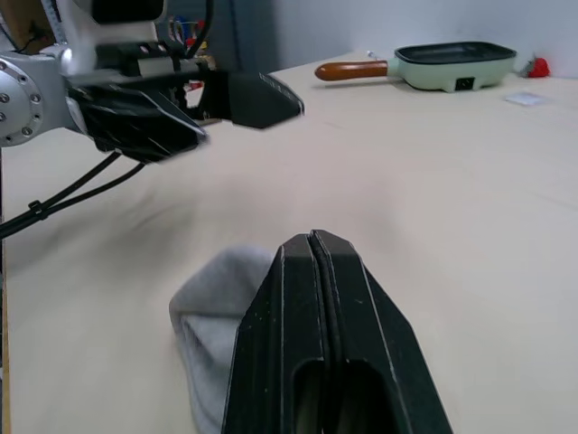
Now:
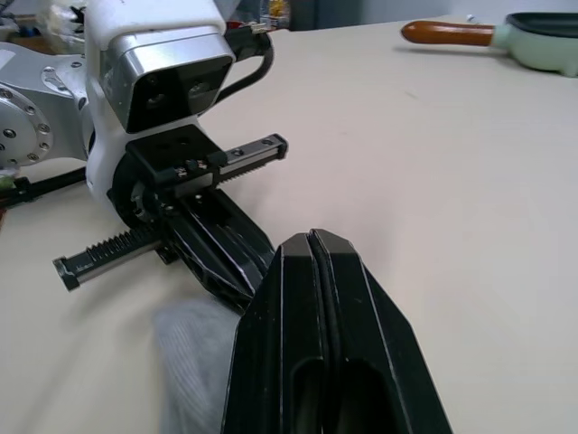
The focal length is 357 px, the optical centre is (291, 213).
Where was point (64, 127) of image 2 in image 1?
moved
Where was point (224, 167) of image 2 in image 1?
moved
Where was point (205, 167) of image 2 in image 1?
moved
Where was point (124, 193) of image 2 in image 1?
moved
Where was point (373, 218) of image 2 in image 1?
hidden
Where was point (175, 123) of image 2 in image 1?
moved
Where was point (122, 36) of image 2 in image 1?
moved
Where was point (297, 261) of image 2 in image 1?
on the gripper
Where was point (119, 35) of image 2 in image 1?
moved
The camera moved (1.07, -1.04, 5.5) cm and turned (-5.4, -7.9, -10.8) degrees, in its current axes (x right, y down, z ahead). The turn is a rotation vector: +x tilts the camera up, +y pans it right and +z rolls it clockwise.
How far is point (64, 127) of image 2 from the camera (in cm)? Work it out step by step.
In image 1: it moved, so can't triangulate
Estimated depth ≈ 20.0 cm
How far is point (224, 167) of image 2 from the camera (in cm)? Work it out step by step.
In image 1: it moved, so can't triangulate
Estimated depth ≈ 15.5 cm
